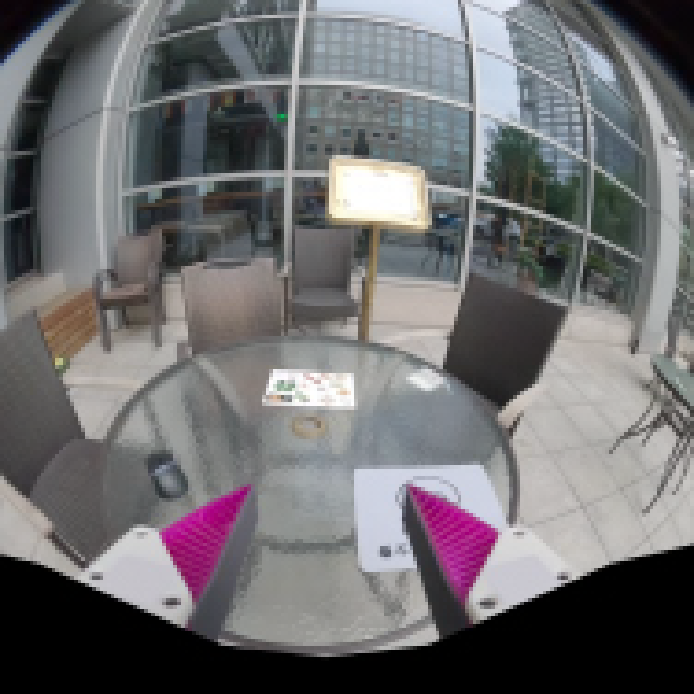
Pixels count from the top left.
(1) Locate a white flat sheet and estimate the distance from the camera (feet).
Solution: (389, 507), 1.6ft
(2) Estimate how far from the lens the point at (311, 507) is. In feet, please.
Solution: 1.6ft.
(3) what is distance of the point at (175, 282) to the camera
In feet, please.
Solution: Around 9.5ft.
